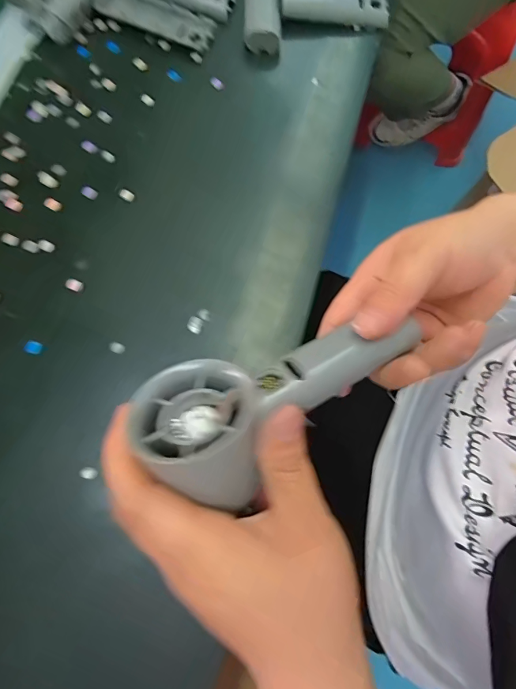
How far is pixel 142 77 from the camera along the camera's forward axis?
34.8 centimetres

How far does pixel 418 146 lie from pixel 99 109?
44.10 inches

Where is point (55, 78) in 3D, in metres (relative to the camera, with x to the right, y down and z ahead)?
(-0.177, -0.237, 0.350)

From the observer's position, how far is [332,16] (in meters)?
0.349

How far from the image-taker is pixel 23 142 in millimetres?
338

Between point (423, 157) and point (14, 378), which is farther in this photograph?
point (423, 157)

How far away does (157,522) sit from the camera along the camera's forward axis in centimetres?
17.1

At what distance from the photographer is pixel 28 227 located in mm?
322

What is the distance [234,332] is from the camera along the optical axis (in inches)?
11.93

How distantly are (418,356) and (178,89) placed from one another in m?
0.314

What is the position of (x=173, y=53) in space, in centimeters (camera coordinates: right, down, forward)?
(-7.7, -27.1, 35.2)

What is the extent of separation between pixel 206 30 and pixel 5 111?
0.623 feet

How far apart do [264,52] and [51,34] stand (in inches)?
7.46

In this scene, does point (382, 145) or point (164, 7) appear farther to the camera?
point (382, 145)

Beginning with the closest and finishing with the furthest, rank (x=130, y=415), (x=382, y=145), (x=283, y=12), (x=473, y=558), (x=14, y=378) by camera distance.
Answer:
(x=130, y=415), (x=473, y=558), (x=14, y=378), (x=283, y=12), (x=382, y=145)

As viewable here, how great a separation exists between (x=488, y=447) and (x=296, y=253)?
209 mm

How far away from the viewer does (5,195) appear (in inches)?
12.89

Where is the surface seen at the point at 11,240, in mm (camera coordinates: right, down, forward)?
(-186, -83, 321)

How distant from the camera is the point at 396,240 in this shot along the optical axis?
223 mm

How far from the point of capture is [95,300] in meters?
0.314

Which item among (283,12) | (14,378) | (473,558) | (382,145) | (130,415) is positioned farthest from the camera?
(382,145)

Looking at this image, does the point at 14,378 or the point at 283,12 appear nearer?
the point at 14,378

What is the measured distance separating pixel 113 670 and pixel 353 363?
0.415 m
